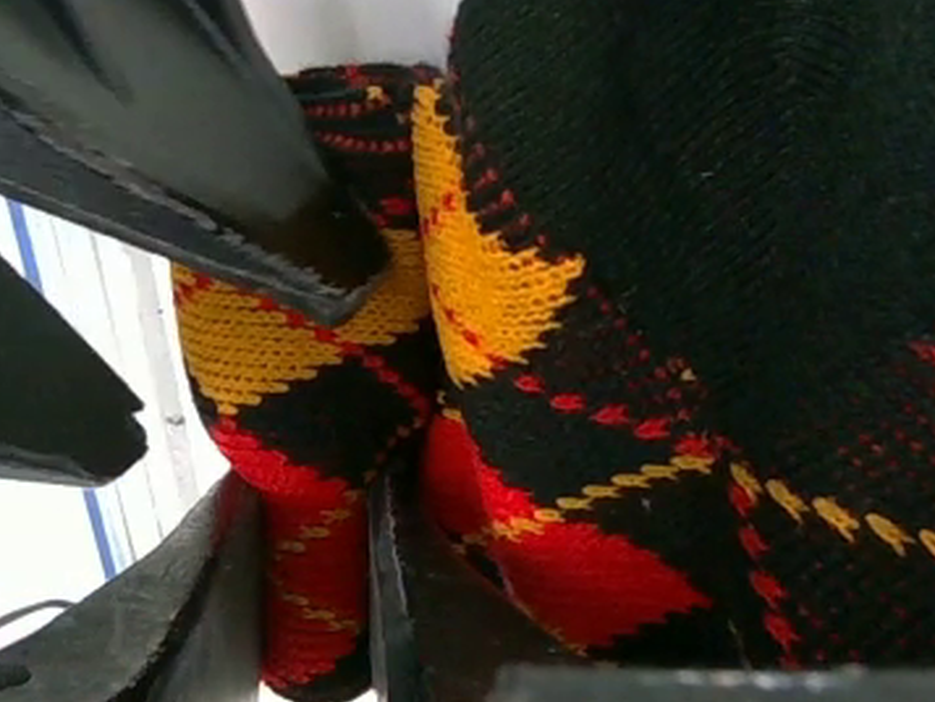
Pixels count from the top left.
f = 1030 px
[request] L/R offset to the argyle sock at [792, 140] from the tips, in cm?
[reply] 3.9 centimeters right
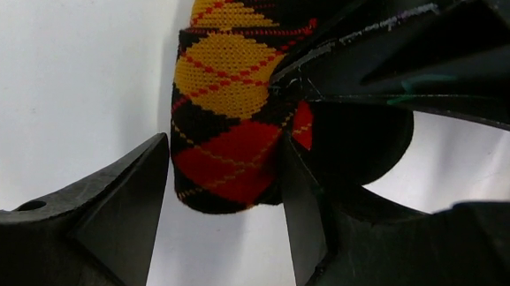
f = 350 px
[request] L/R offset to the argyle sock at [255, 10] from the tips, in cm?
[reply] 1.3 centimeters right
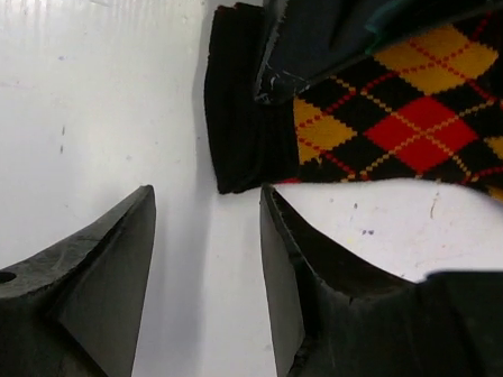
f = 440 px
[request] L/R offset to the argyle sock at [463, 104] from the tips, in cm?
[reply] 11.9 centimeters right
